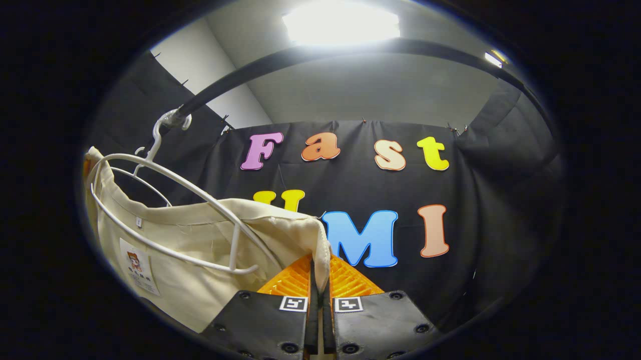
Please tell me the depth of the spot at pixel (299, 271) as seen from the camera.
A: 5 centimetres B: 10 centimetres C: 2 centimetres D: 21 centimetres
B
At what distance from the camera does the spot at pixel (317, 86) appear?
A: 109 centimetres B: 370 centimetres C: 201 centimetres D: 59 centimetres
C
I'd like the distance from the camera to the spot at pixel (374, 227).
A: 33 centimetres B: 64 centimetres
B
